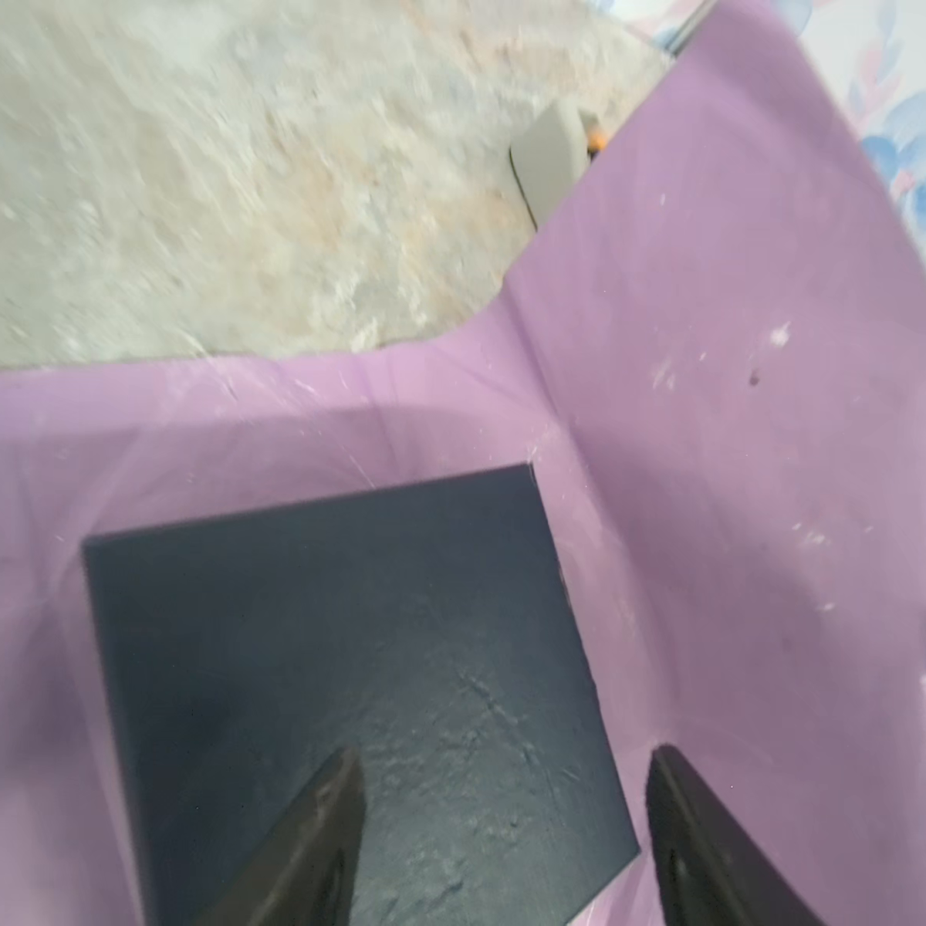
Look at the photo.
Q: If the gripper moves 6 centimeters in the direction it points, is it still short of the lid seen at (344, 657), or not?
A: No.
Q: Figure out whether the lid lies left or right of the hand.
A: Left.
